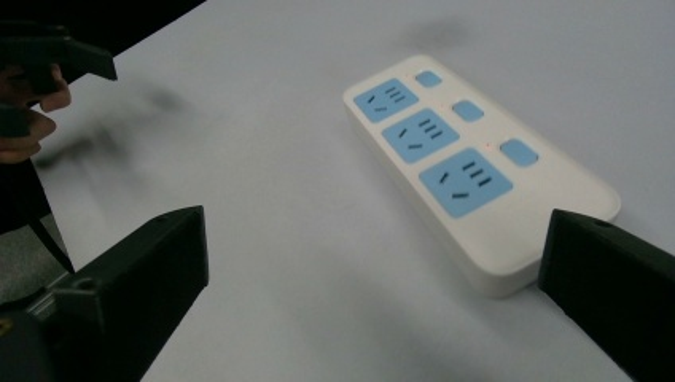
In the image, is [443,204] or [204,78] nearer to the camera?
[443,204]

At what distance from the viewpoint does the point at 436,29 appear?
1.013 ft

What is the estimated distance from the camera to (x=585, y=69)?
0.23 m

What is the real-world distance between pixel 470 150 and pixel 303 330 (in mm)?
128

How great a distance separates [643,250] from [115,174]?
365 mm

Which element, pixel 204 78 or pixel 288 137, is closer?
pixel 288 137

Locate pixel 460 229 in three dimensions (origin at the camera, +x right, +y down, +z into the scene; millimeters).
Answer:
(56, 17, 155)

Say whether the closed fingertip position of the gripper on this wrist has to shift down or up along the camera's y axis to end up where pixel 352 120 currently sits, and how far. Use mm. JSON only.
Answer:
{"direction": "up", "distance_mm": 58}

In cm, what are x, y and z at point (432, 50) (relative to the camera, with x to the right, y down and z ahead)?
(8.2, -12.1, 29.4)

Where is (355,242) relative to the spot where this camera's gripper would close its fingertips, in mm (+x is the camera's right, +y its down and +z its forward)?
(2, 21, 89)

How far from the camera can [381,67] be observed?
299mm

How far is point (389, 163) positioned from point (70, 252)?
0.848 ft

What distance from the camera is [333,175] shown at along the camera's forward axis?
239 mm

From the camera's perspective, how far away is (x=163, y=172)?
29.8 cm

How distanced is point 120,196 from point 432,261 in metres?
0.27

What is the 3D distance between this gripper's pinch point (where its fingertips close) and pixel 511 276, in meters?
0.07

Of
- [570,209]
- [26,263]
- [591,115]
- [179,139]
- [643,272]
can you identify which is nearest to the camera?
[643,272]

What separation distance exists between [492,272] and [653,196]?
103mm

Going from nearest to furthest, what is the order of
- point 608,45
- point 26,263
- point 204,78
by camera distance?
point 608,45 < point 204,78 < point 26,263

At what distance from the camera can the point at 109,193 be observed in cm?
30.3

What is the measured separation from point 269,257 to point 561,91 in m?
0.22

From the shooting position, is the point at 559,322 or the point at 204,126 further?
the point at 204,126

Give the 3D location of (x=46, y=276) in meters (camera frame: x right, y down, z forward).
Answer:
(-1.144, 0.333, 1.356)

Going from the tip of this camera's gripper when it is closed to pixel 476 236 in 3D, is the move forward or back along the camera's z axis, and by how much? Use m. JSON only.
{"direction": "forward", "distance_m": 0.039}

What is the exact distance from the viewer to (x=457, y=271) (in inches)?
6.86

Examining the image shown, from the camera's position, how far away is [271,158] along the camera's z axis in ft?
0.88

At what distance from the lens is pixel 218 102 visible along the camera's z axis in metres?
0.34
